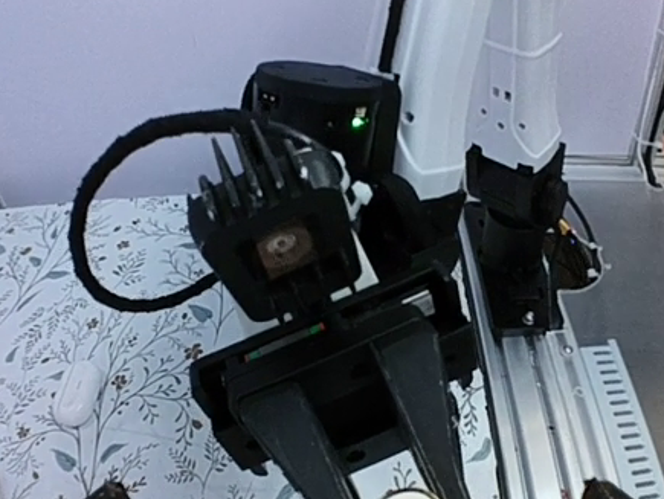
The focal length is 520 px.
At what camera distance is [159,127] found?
0.476ft

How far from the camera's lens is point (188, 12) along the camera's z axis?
1.878 feet

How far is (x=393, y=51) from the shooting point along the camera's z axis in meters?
0.26

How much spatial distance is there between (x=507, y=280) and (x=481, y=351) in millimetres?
80

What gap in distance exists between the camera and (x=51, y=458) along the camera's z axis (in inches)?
14.87

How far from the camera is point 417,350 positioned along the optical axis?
0.15 meters

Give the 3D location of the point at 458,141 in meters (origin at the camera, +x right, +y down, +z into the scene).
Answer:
(0.070, -0.060, 0.278)

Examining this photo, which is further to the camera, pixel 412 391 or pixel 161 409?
pixel 161 409

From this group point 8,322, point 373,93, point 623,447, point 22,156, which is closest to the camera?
point 373,93

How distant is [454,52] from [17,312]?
0.53 metres

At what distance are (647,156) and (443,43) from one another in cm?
54.2

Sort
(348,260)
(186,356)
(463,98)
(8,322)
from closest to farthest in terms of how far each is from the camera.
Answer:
(348,260)
(463,98)
(186,356)
(8,322)

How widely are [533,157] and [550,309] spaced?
0.16 meters

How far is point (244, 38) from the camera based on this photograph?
0.59 metres

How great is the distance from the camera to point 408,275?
0.601 feet

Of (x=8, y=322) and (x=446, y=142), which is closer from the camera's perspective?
(x=446, y=142)

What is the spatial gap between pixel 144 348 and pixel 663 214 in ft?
2.03

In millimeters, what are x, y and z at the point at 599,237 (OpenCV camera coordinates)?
(304, -14, 540)

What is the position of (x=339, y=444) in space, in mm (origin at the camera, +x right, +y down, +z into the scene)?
(2, 73, 185)

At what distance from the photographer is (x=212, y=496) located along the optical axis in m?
0.35

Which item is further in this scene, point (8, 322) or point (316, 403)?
point (8, 322)

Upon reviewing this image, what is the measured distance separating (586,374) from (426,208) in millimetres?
250

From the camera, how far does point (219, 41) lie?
59.6cm
